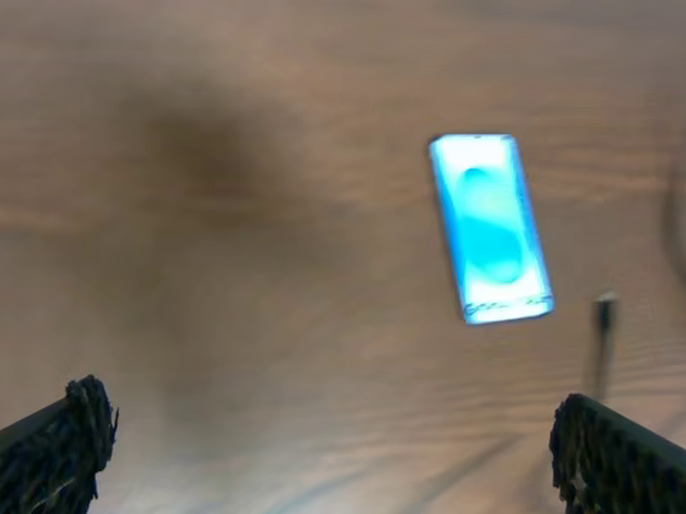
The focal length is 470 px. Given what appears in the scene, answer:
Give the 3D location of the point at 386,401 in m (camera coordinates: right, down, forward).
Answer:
(0.030, 0.101, 0.325)

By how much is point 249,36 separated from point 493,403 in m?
0.34

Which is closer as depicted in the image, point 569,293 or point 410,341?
point 410,341

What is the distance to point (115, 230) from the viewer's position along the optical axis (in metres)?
0.31

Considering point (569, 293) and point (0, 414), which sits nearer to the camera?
point (0, 414)

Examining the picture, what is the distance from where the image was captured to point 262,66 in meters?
0.37

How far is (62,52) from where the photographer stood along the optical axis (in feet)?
1.08

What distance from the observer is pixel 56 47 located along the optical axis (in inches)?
12.96

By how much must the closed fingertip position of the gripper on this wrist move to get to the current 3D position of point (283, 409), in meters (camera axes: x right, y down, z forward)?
(-0.036, 0.067, 0.210)

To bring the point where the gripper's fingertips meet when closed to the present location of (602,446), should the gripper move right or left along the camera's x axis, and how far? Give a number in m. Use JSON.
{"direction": "right", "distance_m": 0.049}

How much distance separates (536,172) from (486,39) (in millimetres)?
140

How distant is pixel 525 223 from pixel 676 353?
7.00 inches

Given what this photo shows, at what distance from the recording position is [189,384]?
0.29 metres

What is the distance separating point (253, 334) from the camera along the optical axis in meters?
0.31

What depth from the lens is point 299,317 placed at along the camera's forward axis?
1.064 ft

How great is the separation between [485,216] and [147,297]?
0.26m

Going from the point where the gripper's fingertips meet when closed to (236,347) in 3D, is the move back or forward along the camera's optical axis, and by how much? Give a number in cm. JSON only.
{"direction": "forward", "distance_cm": 21.3}

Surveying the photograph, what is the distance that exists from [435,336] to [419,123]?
0.18 metres

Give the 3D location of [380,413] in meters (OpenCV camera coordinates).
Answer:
(0.026, 0.108, 0.322)

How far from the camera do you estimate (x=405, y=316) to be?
1.134 feet

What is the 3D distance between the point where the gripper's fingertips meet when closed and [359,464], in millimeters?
238

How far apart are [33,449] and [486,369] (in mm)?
324

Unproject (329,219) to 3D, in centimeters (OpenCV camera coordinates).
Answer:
(-1.1, -2.8, 35.1)

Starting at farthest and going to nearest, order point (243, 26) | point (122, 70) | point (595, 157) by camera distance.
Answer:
point (595, 157), point (243, 26), point (122, 70)

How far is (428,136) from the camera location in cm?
39.5

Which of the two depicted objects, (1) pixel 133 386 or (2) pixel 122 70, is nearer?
(1) pixel 133 386

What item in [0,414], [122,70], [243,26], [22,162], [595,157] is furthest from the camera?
[595,157]
